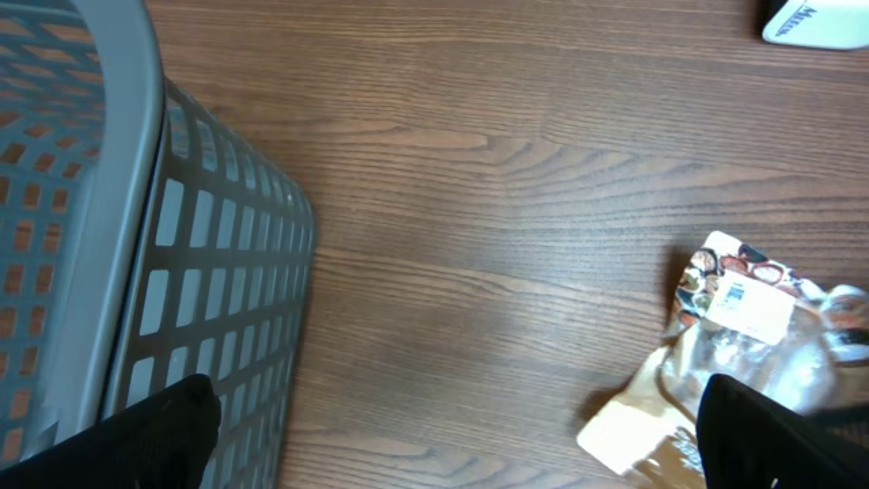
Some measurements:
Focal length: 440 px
Checking alignment with the packet @ [770, 332]: does the arm go left or right? Answer: Right.
In the image from the wrist camera, what shift lines the gripper up on the grey basket @ [158, 223] (m)? Answer: Left by 0.102 meters, then up by 0.008 meters.
How far must the jaws travel forward to reach the level of the grey basket @ [158, 223] (m)? Answer: 0.079 meters.
Give the depth of the packet @ [770, 332] relative to the camera. (in m) Answer: 0.333 meters.
